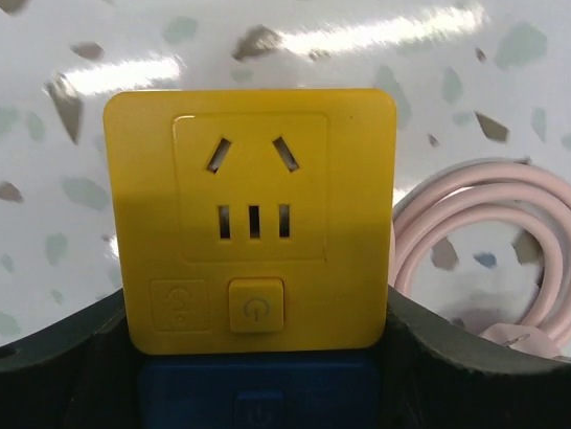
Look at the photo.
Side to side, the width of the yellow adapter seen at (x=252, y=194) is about 5.8 centimetres.
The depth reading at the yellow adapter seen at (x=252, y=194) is 8.3 centimetres.
